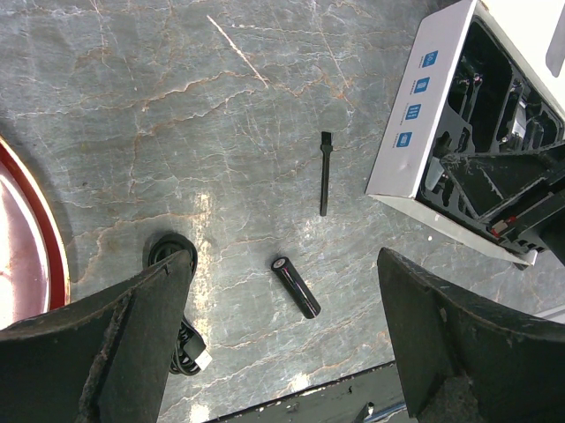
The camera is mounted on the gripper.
Give me the fingertip distance to the white cardboard box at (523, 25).
Answer: 40.1 cm
Is the separation between the cylinder at (281, 266) and the tool tip below 9.2 cm?
Answer: no
